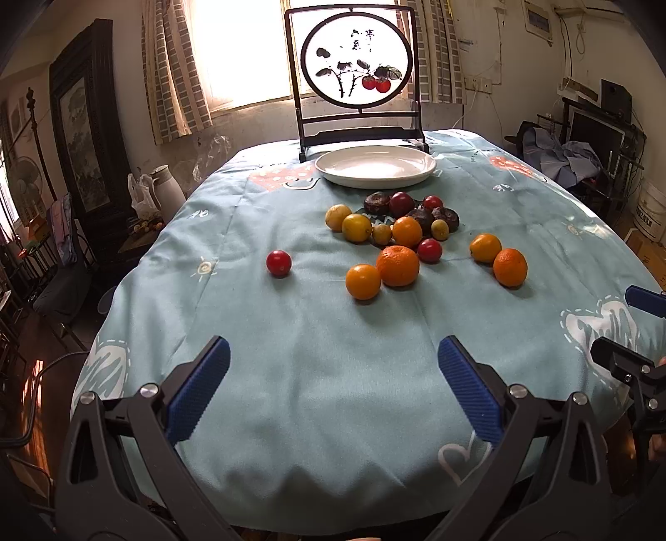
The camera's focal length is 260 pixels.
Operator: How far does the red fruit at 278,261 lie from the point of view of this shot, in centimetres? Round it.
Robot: The red fruit at 278,261 has a depth from the camera of 29 cm.
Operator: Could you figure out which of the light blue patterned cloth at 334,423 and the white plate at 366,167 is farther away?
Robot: In terms of distance to the camera, between the light blue patterned cloth at 334,423 and the white plate at 366,167 the larger belongs to the white plate.
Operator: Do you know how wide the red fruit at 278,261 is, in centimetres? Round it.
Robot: For the red fruit at 278,261, the width is 3 cm.
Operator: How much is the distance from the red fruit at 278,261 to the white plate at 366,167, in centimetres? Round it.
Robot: The vector from the red fruit at 278,261 to the white plate at 366,167 has a length of 35 cm.
